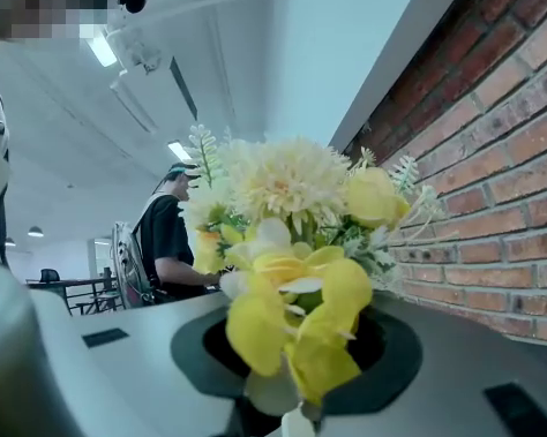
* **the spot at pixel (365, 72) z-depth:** 293 mm
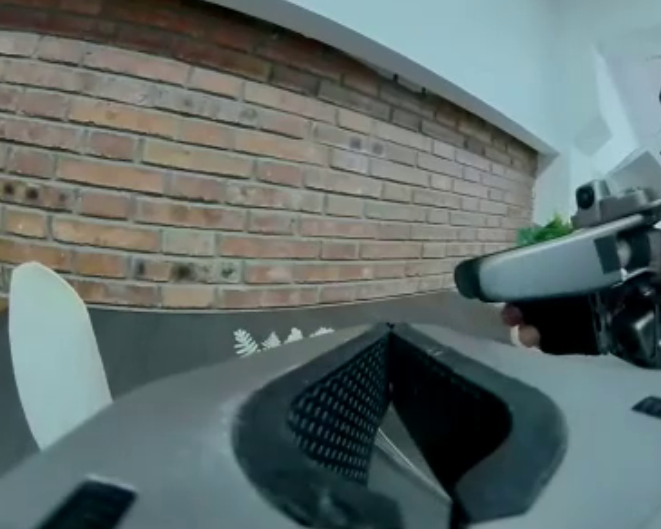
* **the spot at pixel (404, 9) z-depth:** 505 mm
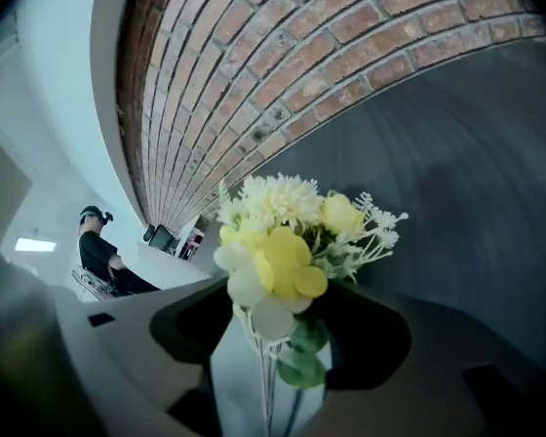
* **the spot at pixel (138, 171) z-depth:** 865 mm
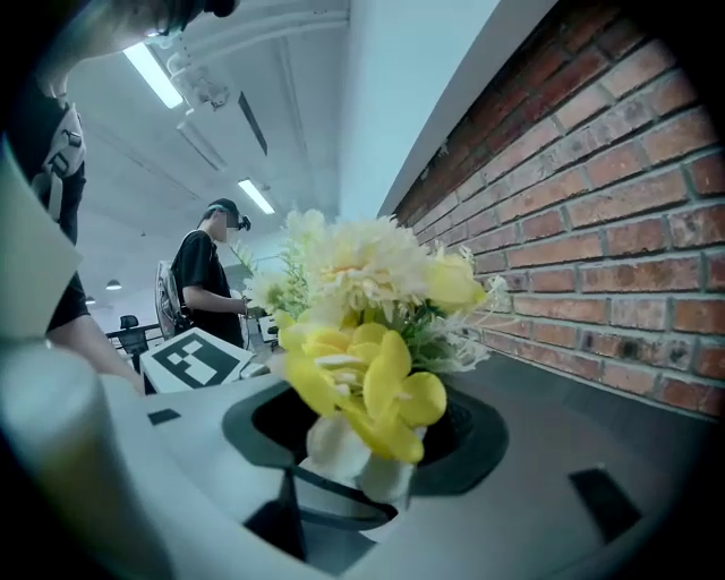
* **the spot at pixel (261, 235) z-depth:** 3769 mm
